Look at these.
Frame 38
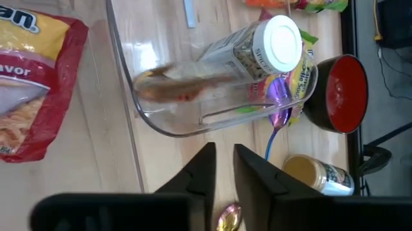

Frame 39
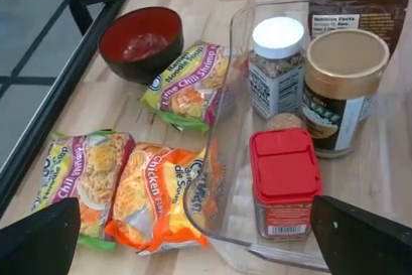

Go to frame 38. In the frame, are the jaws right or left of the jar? left
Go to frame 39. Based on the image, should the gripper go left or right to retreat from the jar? left
